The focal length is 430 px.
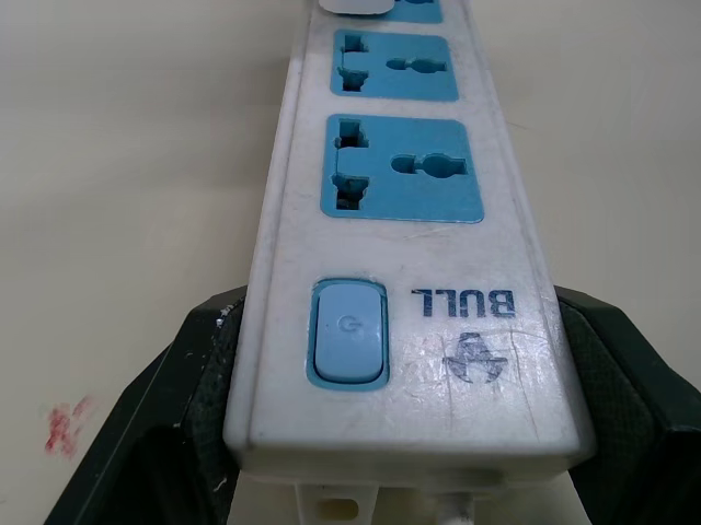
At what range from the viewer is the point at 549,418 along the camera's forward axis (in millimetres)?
65

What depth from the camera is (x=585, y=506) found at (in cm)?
7.0

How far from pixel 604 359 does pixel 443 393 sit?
0.99 inches

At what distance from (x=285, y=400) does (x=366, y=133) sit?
0.064 m

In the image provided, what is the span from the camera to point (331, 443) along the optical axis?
2.42 inches

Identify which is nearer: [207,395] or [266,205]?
[207,395]

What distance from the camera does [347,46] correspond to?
0.415ft

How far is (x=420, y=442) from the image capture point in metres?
0.062

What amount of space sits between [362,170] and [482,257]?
0.105 ft

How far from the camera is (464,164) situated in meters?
0.095

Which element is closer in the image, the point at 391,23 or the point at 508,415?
the point at 508,415

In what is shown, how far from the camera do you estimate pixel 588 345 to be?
0.225 ft

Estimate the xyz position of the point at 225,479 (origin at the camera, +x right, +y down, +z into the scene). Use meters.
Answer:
(-0.020, 0.034, 0.067)

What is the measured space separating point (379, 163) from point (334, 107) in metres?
0.023

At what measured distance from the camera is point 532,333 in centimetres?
7.2

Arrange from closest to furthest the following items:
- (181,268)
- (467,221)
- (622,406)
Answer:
(622,406), (467,221), (181,268)

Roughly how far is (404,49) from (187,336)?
0.321ft

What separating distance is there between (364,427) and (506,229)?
47 millimetres

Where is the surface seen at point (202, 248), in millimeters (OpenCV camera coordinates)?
(-41, -4, 119)

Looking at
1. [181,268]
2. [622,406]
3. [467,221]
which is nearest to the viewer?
[622,406]

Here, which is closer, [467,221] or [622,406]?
[622,406]

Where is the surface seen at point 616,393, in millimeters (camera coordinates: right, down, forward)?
(39, 19, 63)

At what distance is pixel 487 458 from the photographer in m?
0.064
